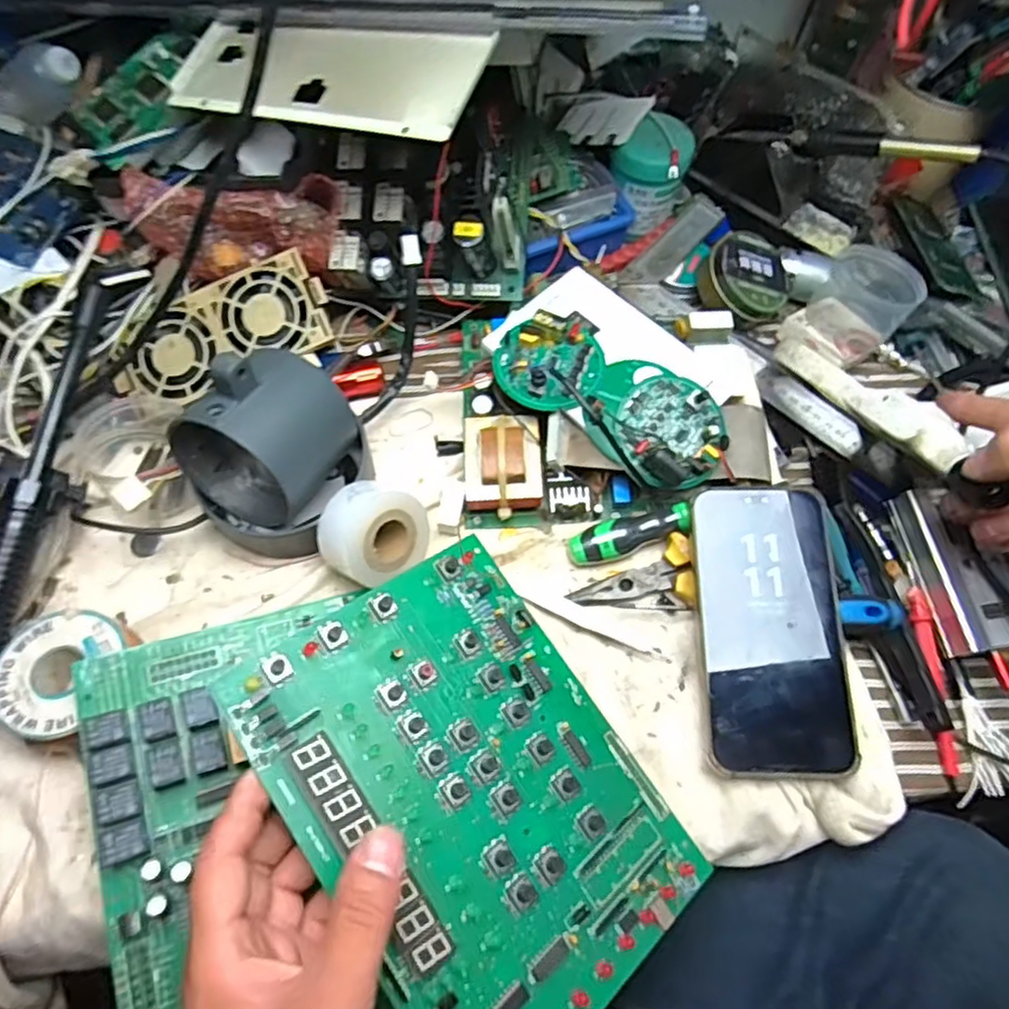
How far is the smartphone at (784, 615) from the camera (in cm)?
38.8
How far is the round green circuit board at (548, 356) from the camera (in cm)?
43.4
